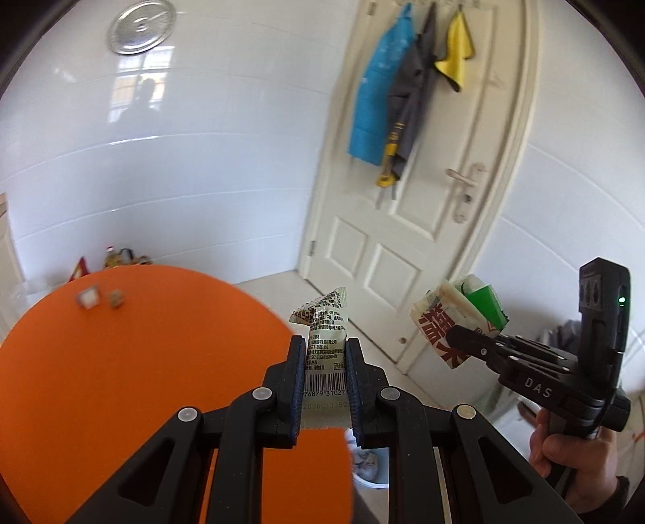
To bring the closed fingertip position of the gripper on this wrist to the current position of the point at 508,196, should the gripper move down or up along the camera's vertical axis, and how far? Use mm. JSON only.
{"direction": "up", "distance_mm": 306}

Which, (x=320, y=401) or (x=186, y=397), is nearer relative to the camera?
(x=320, y=401)

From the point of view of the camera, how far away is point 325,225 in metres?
1.397

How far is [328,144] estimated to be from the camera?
122.6cm

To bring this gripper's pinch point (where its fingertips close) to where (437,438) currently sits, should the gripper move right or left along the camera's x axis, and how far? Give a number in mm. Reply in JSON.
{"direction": "right", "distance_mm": 34}

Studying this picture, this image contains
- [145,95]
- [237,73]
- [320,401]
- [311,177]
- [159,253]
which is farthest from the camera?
[311,177]

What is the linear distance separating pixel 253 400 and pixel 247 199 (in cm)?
126.1

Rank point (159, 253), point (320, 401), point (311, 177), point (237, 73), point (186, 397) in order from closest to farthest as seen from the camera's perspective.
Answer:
point (320, 401) → point (186, 397) → point (237, 73) → point (159, 253) → point (311, 177)

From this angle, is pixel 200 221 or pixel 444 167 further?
pixel 200 221

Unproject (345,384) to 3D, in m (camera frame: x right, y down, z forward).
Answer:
(0.008, 0.045, 0.100)

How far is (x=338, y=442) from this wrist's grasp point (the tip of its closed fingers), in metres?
0.171

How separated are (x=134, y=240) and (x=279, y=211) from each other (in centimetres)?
78.7

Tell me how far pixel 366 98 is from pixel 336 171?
1.419 feet

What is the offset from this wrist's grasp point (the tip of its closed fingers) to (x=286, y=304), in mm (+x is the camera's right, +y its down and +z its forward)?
(-218, 118, 1302)

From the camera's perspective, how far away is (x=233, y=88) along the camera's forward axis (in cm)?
81.8

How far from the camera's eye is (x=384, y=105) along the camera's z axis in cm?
85.2

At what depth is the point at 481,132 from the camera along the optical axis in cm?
65.9

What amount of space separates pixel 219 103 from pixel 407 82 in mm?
761

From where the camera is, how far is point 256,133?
1017 mm

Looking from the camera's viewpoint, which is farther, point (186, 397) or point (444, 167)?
point (444, 167)

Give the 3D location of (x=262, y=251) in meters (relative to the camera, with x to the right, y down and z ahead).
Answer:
(-0.362, -0.149, 1.453)

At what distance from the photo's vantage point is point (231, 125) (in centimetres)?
92.1

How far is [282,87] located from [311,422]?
1284mm

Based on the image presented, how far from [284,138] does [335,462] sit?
1276mm

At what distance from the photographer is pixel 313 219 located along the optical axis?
57.76 inches

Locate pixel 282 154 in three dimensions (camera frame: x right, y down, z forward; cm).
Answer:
(-21.3, -61.7, 117.1)

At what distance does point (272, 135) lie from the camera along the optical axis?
1.074m
